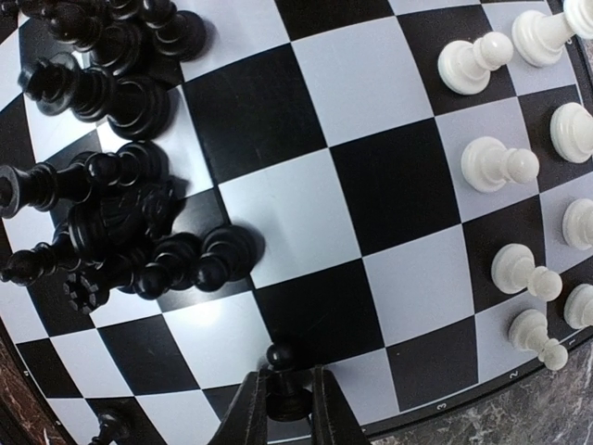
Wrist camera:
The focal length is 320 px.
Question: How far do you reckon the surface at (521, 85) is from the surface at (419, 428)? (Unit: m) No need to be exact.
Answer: 0.14

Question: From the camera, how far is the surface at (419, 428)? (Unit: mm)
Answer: 116

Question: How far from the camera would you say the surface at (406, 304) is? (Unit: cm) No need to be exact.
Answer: 9

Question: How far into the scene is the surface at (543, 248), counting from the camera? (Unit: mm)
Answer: 82

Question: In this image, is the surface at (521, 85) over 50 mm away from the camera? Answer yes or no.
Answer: yes

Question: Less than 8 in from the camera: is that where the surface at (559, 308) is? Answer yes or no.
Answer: yes

